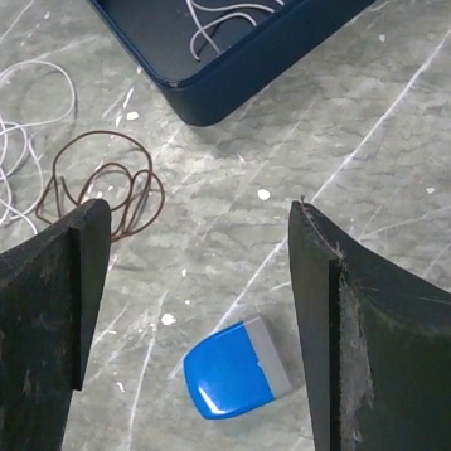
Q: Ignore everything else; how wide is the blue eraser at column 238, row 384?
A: roughly 0.052 metres
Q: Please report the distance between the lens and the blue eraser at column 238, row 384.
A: Maybe 0.283 metres.
